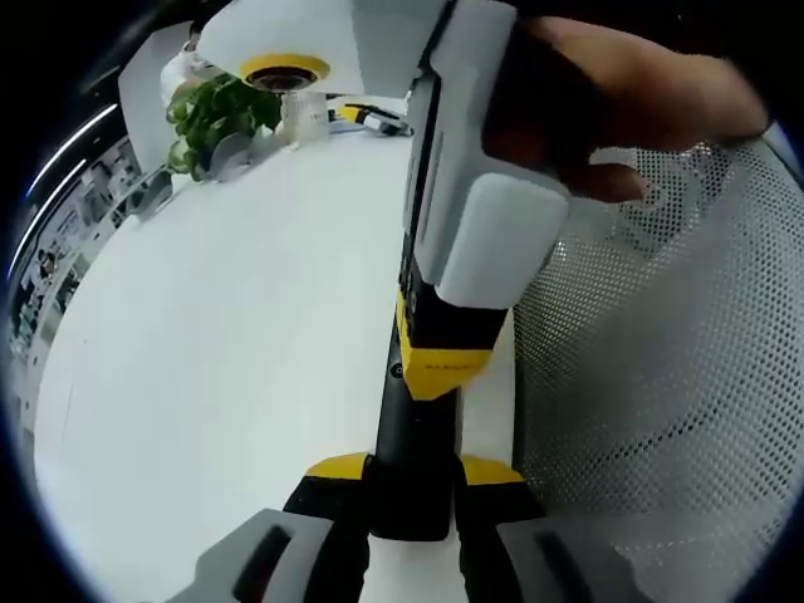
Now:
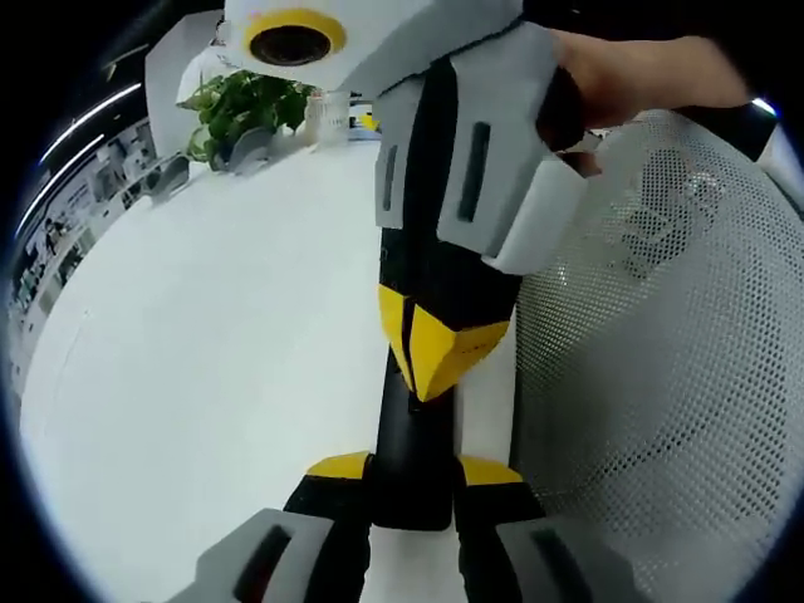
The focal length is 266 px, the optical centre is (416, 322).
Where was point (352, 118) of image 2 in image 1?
[331, 111]
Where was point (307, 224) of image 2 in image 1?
[292, 226]
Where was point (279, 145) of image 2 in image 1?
[259, 146]
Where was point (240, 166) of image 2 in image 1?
[222, 173]
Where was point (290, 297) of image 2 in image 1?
[280, 306]
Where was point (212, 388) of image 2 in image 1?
[214, 408]
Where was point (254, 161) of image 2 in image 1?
[236, 166]
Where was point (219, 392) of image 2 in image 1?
[220, 412]
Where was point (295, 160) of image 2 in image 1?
[277, 159]
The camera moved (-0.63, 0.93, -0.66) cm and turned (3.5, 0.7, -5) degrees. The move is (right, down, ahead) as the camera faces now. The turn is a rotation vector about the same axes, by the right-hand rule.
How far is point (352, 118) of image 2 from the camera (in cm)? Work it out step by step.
In image 1: (331, 111)
Lens distortion: too large to triangulate
Depth by eye: about 43.9 cm
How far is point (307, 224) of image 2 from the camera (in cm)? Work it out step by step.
In image 1: (292, 226)
Lens distortion: too large to triangulate
Depth by eye: about 24.6 cm
